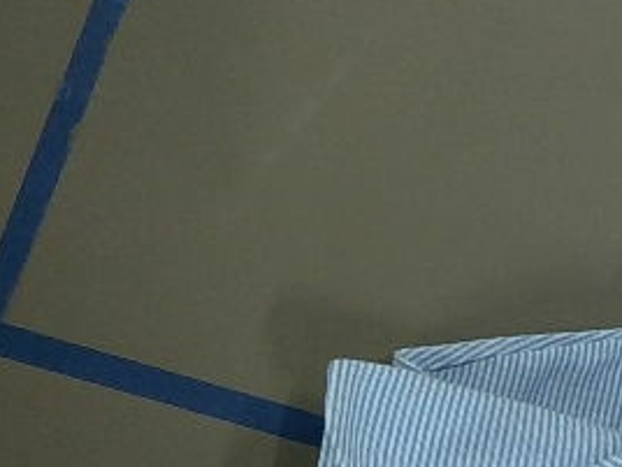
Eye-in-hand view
<question>Distance of the spot at pixel (428, 98) from the lens, in centimetres? Return JSON.</question>
<answer>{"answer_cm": 36.6}</answer>
<question>How far away does the spot at pixel (100, 347) sit from the point where this was shot, in centimetres? Return JSON.</question>
<answer>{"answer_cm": 34.8}</answer>
<question>How far off is the spot at pixel (184, 326) from the spot at pixel (237, 105), in centimetres? Return JSON.</question>
<answer>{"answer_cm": 7.4}</answer>
<question>Camera-to-spot at pixel (184, 326) range, in centimetres? Return JSON.</question>
<answer>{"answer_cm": 35.1}</answer>
<question>From the camera, how far is the spot at pixel (91, 293), in centimetres? Return JSON.</question>
<answer>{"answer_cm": 35.1}</answer>
<question>The spot at pixel (251, 335) — depth, in centimetres? Return JSON.</question>
<answer>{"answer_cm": 35.1}</answer>
<question>The spot at pixel (428, 98) and the spot at pixel (91, 293): distance, in centimetres? Return JSON.</question>
<answer>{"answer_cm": 12.6}</answer>
